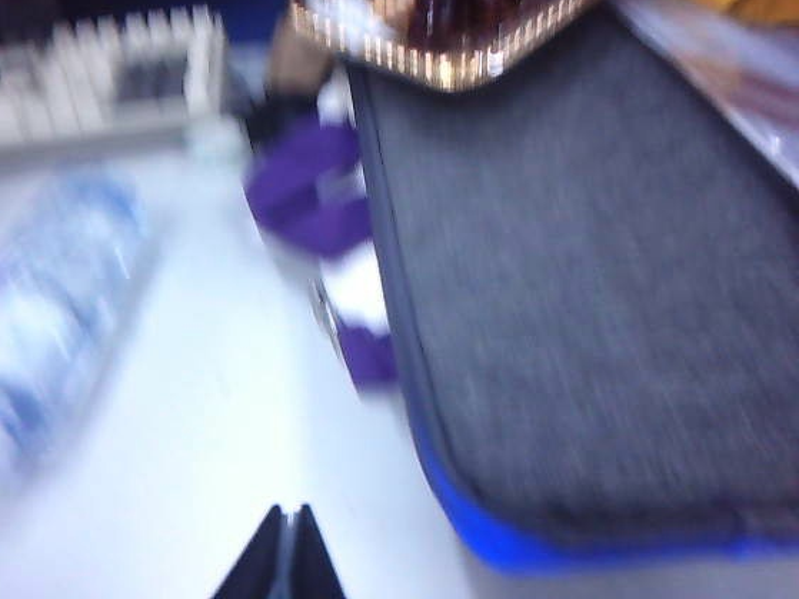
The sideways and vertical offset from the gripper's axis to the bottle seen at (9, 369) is 14 centimetres left and 10 centimetres down.
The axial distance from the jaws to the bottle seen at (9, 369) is 14 centimetres.
